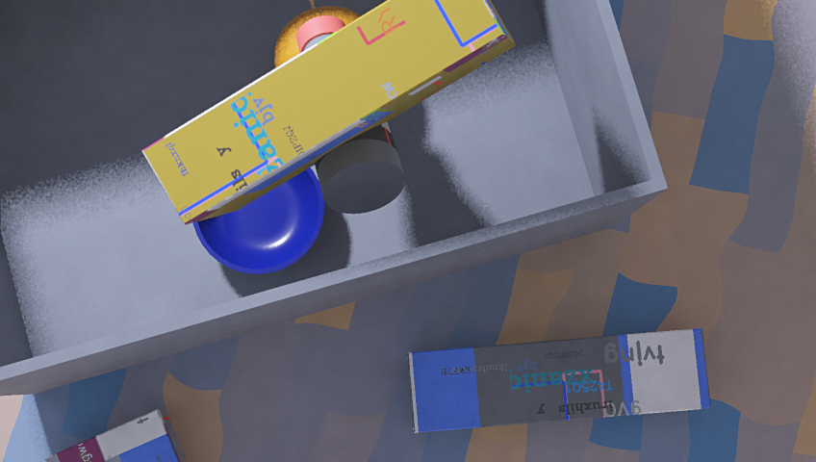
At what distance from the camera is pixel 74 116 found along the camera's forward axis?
2.664 feet

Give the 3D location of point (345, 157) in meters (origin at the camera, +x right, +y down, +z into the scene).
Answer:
(-0.032, -0.038, 0.659)

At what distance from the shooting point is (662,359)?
0.761 metres

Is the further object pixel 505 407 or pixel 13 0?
pixel 13 0

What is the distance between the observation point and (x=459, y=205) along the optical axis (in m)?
0.806

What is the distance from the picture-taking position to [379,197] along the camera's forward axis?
0.684 meters

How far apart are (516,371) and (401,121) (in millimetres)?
176

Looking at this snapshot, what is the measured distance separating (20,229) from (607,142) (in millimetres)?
371

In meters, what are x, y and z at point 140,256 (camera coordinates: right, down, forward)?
(-0.169, 0.016, 0.802)

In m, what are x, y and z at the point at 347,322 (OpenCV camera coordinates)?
(-0.038, 0.058, 0.801)

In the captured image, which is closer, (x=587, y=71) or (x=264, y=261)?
(x=587, y=71)

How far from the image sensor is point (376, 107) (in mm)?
594

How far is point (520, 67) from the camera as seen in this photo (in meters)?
0.816

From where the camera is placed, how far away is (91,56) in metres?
0.816

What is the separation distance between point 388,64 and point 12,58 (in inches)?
13.16

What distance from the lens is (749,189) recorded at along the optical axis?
810 millimetres

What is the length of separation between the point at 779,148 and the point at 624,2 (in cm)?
13.7

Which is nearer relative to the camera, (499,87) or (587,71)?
(587,71)

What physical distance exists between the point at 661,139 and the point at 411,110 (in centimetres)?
16.1

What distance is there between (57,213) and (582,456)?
14.35 inches

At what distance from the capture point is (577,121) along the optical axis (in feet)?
2.594
